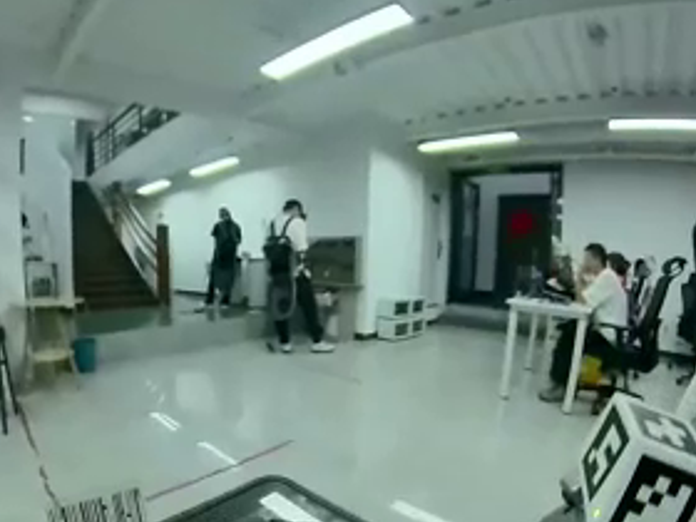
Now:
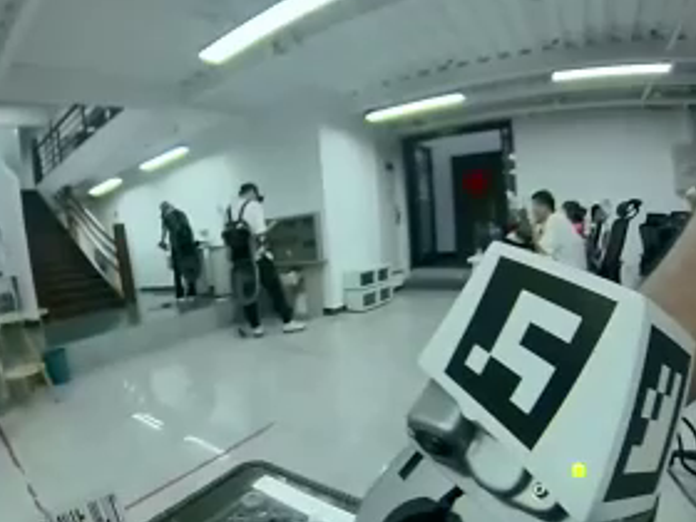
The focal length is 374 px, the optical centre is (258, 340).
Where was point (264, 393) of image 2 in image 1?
[285, 410]
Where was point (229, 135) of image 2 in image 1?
[281, 150]
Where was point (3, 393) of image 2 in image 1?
[28, 374]
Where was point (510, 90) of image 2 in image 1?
[564, 134]
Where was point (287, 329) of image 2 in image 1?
[315, 349]
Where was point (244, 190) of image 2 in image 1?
[289, 206]
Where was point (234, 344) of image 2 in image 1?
[262, 357]
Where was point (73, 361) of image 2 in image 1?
[101, 352]
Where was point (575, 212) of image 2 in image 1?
[619, 265]
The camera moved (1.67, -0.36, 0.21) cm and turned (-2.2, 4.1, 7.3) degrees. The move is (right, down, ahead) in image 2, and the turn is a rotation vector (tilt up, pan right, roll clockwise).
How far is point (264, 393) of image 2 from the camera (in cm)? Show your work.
In image 1: (285, 410)
Lens distortion: small
With the camera's turn undone = (285, 410) rotated by (2.2, -4.1, -7.3) degrees = (266, 393)
Shift in x = 266 - 264 = 2 px, too small to triangulate
Depth: about 246.1 cm
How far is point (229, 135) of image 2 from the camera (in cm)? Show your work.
In image 1: (281, 150)
Lens distortion: too large to triangulate
Depth: about 467.5 cm
